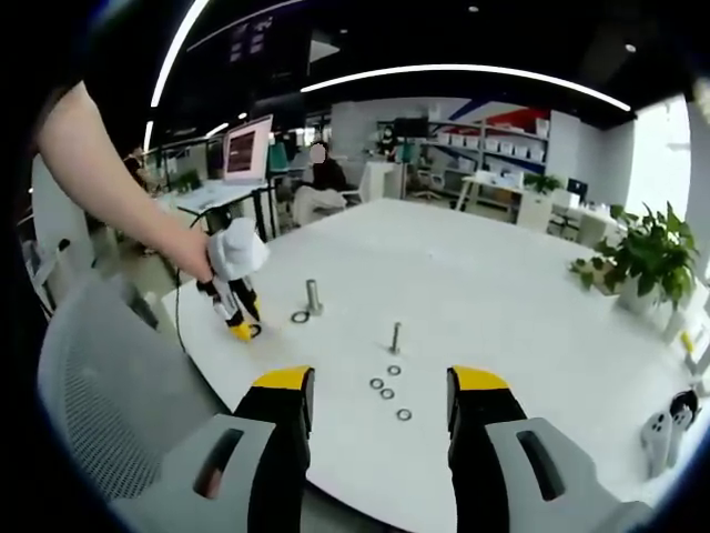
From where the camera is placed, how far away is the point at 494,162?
443.7 centimetres

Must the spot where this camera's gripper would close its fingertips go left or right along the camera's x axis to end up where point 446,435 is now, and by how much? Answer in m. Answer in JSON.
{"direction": "right", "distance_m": 0.083}

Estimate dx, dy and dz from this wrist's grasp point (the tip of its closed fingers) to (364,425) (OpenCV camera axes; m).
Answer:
(-0.018, 0.140, 0.112)

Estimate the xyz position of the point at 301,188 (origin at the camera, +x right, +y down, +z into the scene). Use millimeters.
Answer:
(-815, -929, 2612)

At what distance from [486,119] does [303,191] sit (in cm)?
457.3

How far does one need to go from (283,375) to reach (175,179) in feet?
11.473

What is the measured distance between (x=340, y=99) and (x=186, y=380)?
7.271 metres

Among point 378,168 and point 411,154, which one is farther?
point 411,154

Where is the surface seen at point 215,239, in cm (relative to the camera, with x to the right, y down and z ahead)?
(-20.2, -3.5, 26.0)

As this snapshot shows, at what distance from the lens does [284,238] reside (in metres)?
0.763

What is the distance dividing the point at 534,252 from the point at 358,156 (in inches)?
242.98

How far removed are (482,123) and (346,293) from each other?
5.698m

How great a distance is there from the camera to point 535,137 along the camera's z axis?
3.600 m

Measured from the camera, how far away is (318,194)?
2525 mm

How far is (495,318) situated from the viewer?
1.361 ft

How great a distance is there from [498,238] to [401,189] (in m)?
3.665

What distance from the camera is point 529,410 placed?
229 mm

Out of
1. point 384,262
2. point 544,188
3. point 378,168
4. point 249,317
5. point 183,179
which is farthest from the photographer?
point 378,168

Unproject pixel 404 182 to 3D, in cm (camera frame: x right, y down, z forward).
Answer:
(66.1, -159.3, 425.9)

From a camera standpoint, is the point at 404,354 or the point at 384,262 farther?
the point at 384,262

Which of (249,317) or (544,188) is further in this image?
(544,188)

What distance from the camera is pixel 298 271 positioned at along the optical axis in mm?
568

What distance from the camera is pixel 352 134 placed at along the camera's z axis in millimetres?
5851

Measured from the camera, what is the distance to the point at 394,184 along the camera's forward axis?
422.9cm

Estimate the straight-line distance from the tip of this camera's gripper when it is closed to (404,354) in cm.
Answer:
23.7

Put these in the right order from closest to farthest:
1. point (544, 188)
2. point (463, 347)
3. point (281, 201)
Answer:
point (463, 347), point (544, 188), point (281, 201)

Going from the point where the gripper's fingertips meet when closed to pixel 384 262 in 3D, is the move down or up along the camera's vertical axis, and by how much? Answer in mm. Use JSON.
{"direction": "up", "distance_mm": 65}
